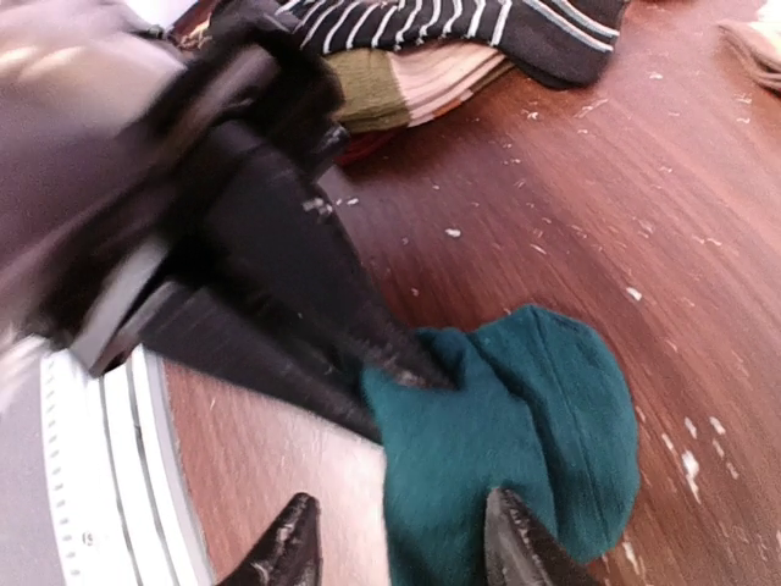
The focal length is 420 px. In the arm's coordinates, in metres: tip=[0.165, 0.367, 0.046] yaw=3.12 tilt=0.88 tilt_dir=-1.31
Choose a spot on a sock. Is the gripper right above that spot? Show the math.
Sock: pixel (559, 42)
Where the gripper would land: (402, 513)
Offset right in the picture ≈ 0.076 m
Offset up in the picture ≈ 0.181 m
Picture right, in the arm's axes = (cos(yaw), sin(yaw)) = (cos(3.12), sin(3.12)) = (-1.000, 0.022)
Picture up, in the arm's axes = (-sin(yaw), cos(yaw)) = (-0.022, -1.000)
Move = offset right × picture right + offset up × picture up = 0.076 × (-1.000, 0.022) + 0.181 × (-0.022, -1.000) = (-0.080, -0.179) m
New position = tip + move = (0.165, 0.367) + (-0.080, -0.179) = (0.085, 0.188) m
Distance to move = √((-0.080)² + (-0.179)²) = 0.196 m
Lined up (within 0.02 m)? 0.196 ≥ 0.02, so no
